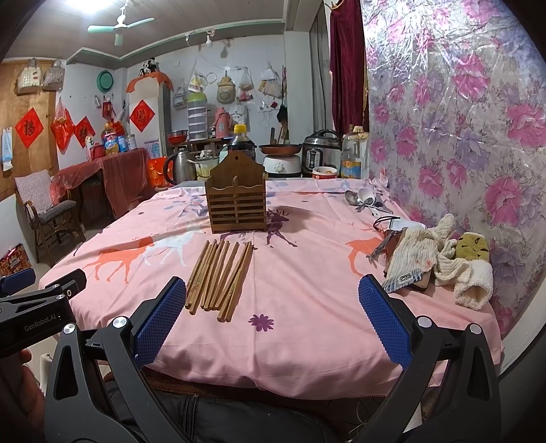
What's the distance from my viewpoint to the point at (146,344)? Reply in plain English.
The depth of the point at (146,344) is 62 mm.
Need the farther of the point at (381,325) and the point at (297,211) from the camera. Reply in plain English.
Between the point at (381,325) and the point at (297,211), the one lying at greater depth is the point at (297,211).
From where the camera stands, is the point at (253,69) or the point at (436,316) closer? Reply in plain English.
In the comparison between the point at (253,69) and the point at (436,316), the closer to the camera is the point at (436,316).
What distance is the point at (221,354) from the camera at? Reply in plain English.
The camera is separated from the point at (221,354) by 207 mm.
The point at (173,235) is less than 300 mm from camera, true? True or false?
False
Can you measure the point at (297,211) to the point at (221,354)? Reply in plain English.
The distance separating the point at (297,211) and the point at (221,354) is roughly 463 mm.
